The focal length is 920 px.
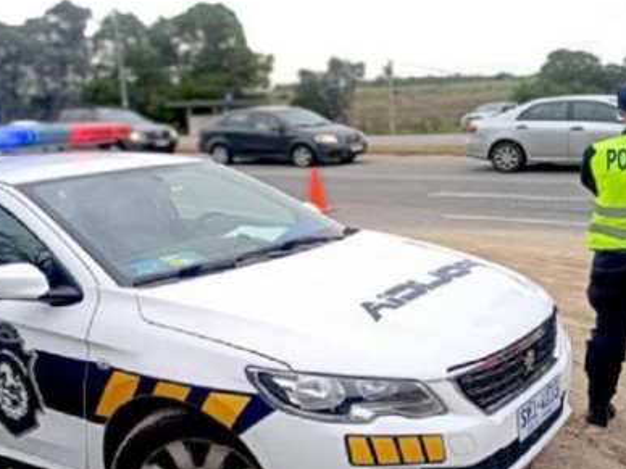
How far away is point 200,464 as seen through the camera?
3.07m

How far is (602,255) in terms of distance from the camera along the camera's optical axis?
4.15 metres

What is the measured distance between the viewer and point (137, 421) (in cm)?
316

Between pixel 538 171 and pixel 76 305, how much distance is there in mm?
14496

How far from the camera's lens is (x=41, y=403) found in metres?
3.38

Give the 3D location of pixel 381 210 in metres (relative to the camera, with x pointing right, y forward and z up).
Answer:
(0.98, 13.13, 0.35)

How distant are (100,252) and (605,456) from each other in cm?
228

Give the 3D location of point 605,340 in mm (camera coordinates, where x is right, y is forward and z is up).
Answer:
(1331, 4220, -485)

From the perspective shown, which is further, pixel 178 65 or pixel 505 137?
pixel 178 65

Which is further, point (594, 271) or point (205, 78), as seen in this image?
point (205, 78)

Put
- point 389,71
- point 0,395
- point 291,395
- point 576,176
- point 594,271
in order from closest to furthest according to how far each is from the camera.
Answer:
1. point 291,395
2. point 0,395
3. point 594,271
4. point 576,176
5. point 389,71

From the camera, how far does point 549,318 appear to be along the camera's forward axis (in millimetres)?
3628

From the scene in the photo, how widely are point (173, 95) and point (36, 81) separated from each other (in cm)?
749

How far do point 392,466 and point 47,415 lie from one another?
134cm

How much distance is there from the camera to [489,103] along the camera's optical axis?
112 feet

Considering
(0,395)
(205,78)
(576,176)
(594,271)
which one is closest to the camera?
(0,395)

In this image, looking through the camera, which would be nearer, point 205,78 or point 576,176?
point 576,176

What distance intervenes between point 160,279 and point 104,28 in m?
39.4

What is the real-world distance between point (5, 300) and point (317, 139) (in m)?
16.9

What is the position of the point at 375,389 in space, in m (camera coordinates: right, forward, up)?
(0.19, 2.85, -0.48)

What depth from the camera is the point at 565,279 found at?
7258 millimetres

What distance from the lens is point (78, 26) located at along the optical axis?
43.2 metres

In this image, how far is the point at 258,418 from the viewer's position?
113 inches
